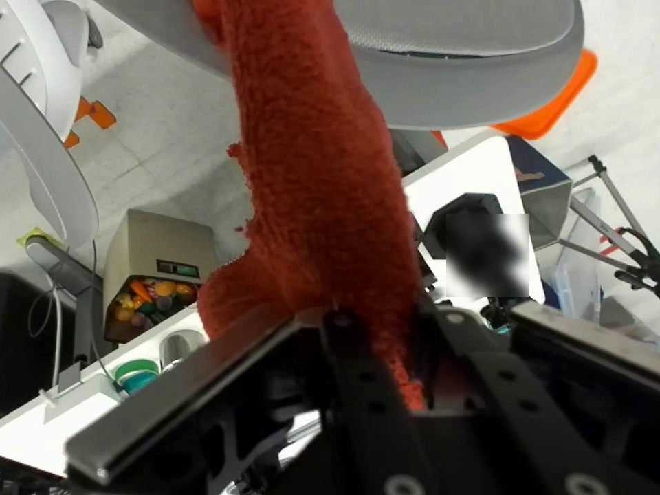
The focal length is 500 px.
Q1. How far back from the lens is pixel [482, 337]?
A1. 129 millimeters from the camera.

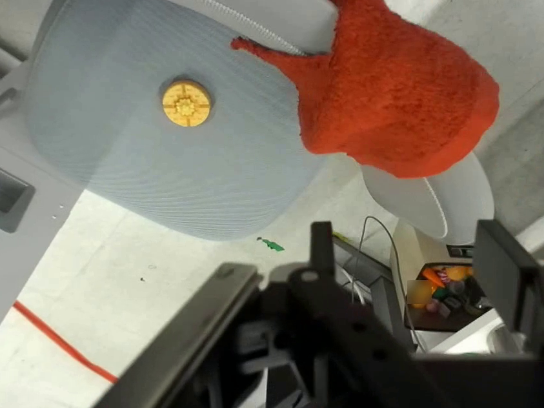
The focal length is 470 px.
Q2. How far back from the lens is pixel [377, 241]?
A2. 1498 millimeters from the camera.

